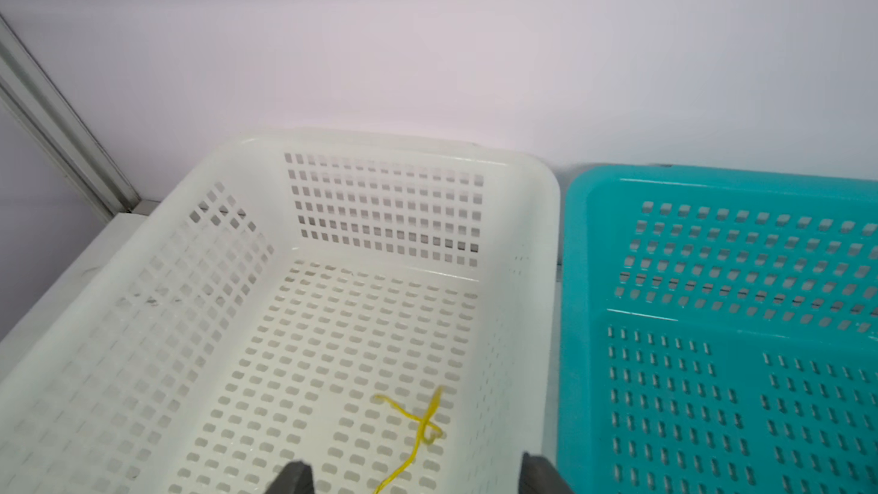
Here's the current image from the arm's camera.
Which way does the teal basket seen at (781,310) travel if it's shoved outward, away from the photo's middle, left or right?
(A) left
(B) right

B

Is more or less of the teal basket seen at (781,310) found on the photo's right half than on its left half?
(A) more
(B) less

A

